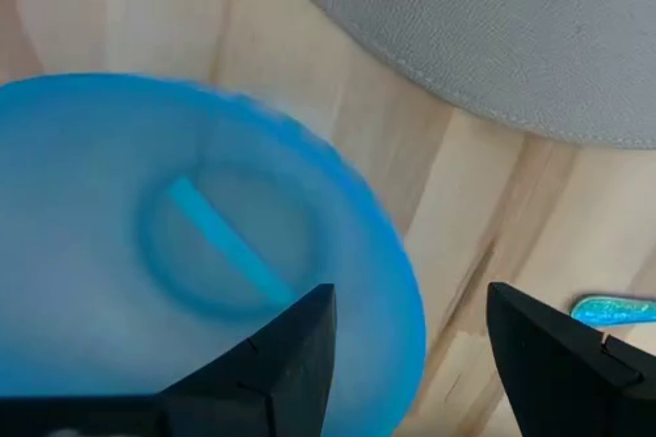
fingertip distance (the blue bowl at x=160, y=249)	13.7 cm
